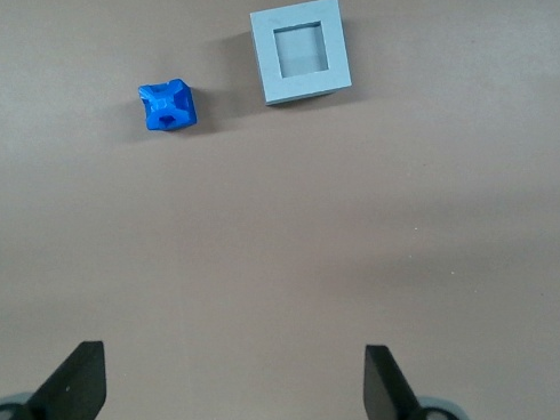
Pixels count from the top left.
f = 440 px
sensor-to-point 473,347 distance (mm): 606
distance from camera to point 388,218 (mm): 566
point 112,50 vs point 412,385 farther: point 412,385
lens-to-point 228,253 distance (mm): 558
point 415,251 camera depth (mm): 576
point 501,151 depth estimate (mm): 561
